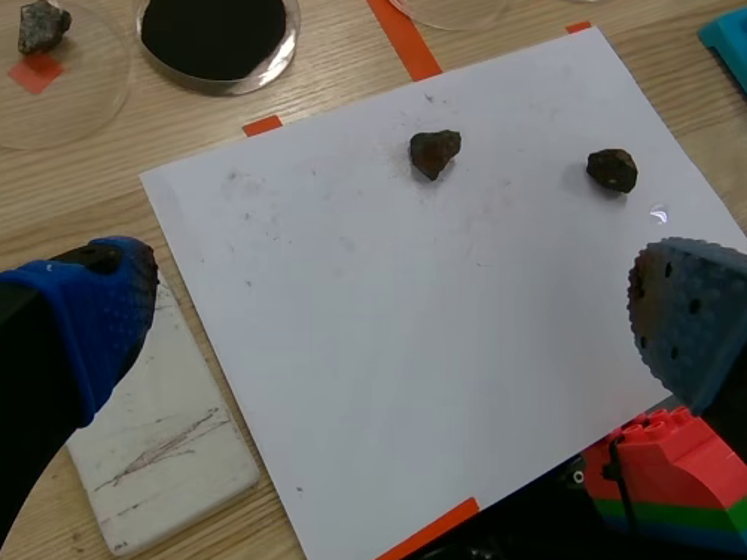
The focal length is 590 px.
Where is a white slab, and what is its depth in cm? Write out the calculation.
Location: (168, 447)
Edge pixels: (69, 453), (215, 381)
Size in pixels = sqrt((215 - 69)^2 + (453 - 381)^2) = 163 px
Real size: about 6.2 cm
Depth = focal length * real size / size in pixels = 590 * 6.2 / 163 = 22.4 cm
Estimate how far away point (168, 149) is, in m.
0.293
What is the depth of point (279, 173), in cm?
30.0
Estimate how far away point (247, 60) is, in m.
0.316
